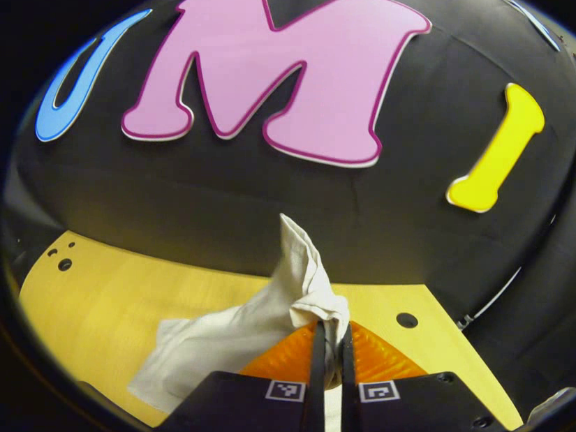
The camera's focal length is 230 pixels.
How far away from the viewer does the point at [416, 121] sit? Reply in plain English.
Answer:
The camera is separated from the point at [416, 121] by 228 millimeters.
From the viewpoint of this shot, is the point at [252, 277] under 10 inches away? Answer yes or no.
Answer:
No.
